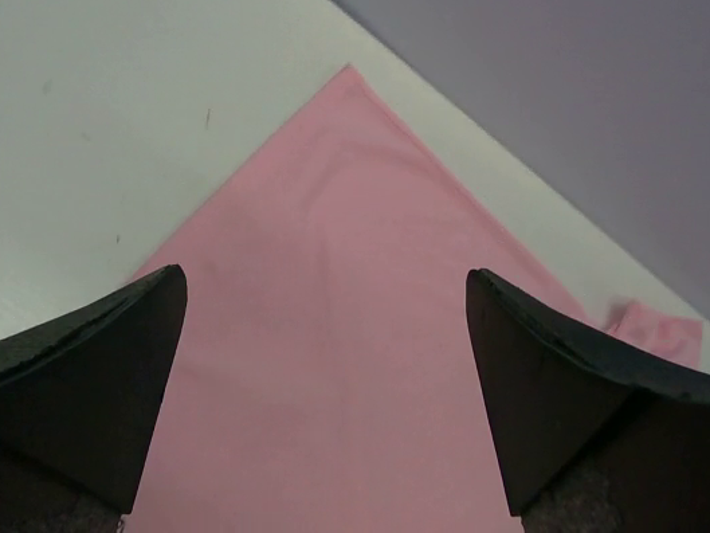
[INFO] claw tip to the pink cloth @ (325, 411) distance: 0.247 m
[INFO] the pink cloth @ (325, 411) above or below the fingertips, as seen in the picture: below
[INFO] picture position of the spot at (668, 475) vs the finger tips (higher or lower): lower
